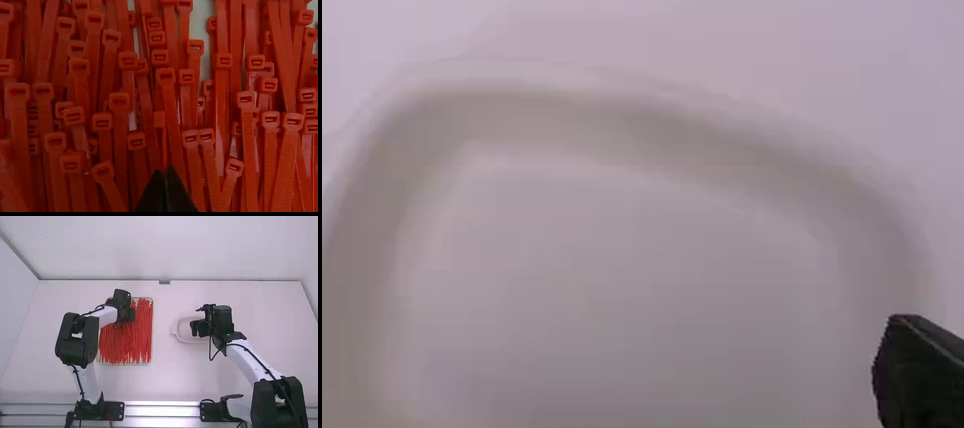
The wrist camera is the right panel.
| lateral correction for the dish near (605, 278) | 0.010 meters right |
